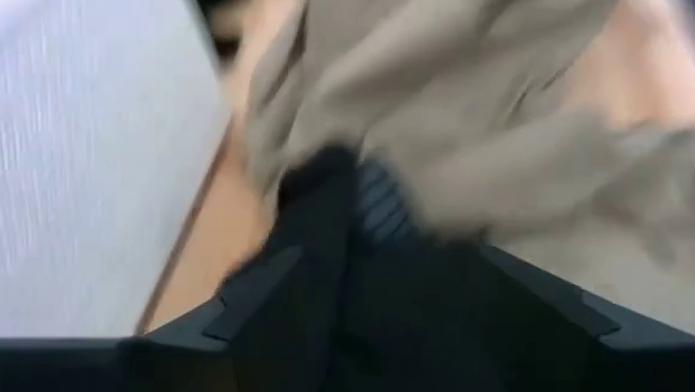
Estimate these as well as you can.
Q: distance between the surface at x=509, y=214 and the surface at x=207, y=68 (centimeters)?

24.7 centimeters.

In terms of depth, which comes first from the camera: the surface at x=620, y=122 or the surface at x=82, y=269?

The surface at x=82, y=269.

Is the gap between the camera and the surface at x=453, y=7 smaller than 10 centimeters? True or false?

False.

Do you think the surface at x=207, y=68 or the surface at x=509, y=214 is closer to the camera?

The surface at x=509, y=214.

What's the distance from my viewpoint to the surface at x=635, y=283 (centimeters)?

21.2 centimeters.

